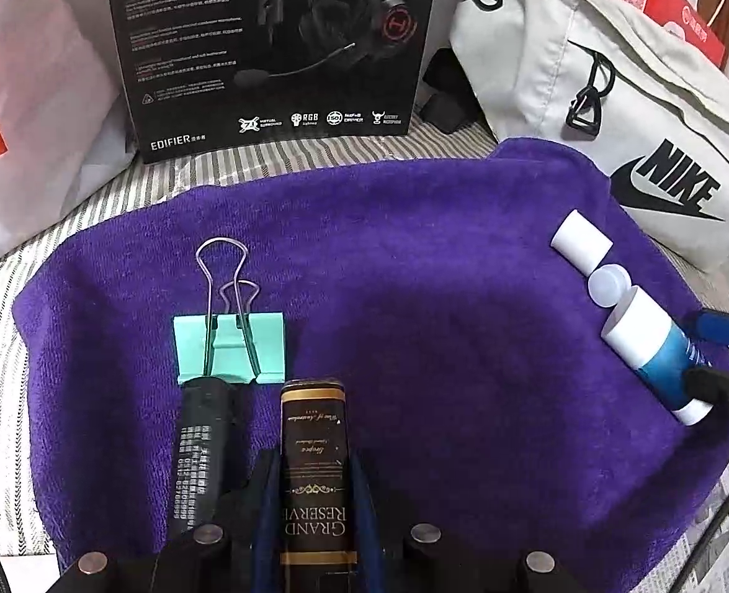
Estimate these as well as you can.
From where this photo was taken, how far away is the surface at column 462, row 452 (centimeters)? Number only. 13.1
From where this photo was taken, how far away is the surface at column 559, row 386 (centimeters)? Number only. 15.7
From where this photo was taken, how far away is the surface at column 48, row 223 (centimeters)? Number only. 18.3
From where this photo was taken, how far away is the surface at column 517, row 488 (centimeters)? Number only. 12.4
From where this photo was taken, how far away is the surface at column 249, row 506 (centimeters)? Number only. 7.7
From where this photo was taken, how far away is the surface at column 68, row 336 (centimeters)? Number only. 10.9
